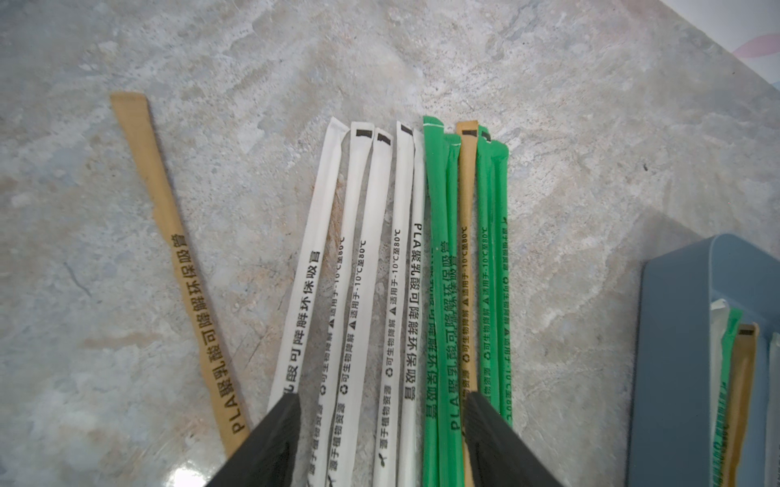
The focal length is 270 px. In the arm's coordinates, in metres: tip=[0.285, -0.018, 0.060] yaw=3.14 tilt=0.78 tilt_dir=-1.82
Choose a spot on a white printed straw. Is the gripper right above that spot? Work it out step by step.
White printed straw: pixel (361, 305)
Going straight down, the gripper lands at: (364, 380)
Offset right in the image ≈ -0.003 m
Offset up in the image ≈ 0.034 m
Image right, in the arm's axes = (cos(yaw), sin(yaw)) = (cos(3.14), sin(3.14)) = (-1.000, 0.002)
Image up, in the arm's axes = (-sin(yaw), cos(yaw)) = (-0.002, -1.000)
Move = offset right × image right + offset up × image up = -0.003 × (-1.000, 0.002) + 0.034 × (-0.002, -1.000) = (0.003, -0.034) m
New position = tip + move = (0.285, -0.018) + (0.003, -0.034) = (0.288, -0.052) m
Length of the move = √(0.003² + (-0.034)²) = 0.034 m
Lined up (within 0.02 m)? 0.034 ≥ 0.02, so no
